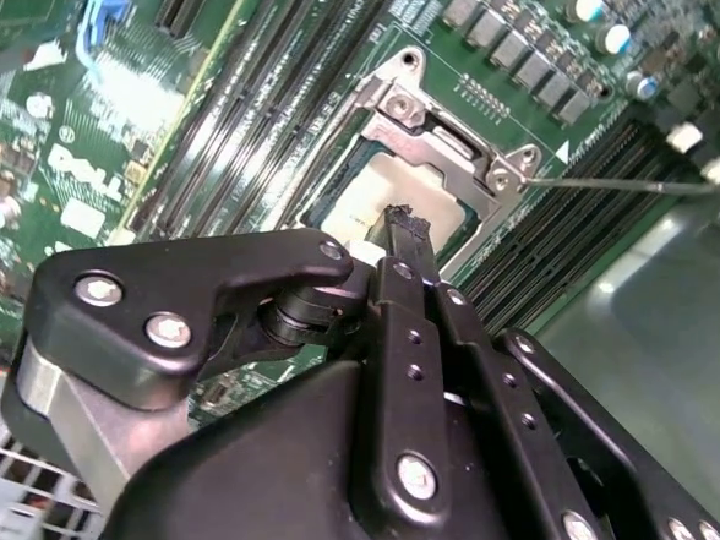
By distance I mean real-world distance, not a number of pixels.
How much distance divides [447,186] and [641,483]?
11.1cm

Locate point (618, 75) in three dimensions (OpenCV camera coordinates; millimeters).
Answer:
(89, -67, 163)

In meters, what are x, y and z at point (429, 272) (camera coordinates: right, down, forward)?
(0.020, 0.001, 0.140)

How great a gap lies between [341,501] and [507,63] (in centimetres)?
14.0

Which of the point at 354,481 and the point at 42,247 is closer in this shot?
the point at 354,481

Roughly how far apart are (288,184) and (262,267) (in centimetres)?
8.4

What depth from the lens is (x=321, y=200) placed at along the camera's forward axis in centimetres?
17.9

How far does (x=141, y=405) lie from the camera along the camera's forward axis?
0.232 ft

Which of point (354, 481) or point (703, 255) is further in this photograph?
point (703, 255)

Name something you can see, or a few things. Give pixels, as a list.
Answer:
- thin lever rod [634,184]

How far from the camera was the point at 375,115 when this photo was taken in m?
0.16

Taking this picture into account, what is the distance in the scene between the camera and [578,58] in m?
0.16

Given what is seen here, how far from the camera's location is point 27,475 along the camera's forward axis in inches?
9.19

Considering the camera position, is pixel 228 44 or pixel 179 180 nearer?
pixel 228 44

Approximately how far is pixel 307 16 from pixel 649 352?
16.4cm

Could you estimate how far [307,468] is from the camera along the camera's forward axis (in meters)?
0.07

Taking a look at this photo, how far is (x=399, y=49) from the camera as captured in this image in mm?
156

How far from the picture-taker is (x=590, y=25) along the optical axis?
0.506ft
